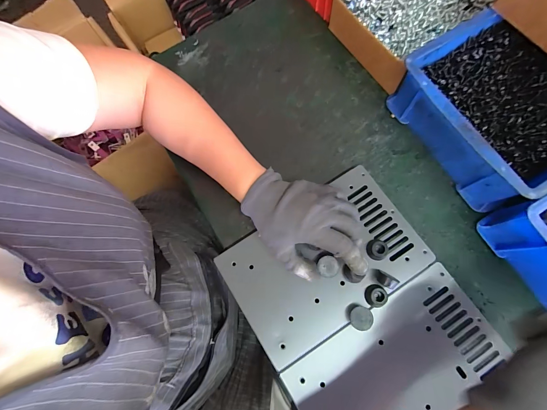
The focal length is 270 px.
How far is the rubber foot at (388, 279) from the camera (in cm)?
30.7
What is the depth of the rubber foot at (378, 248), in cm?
31.9
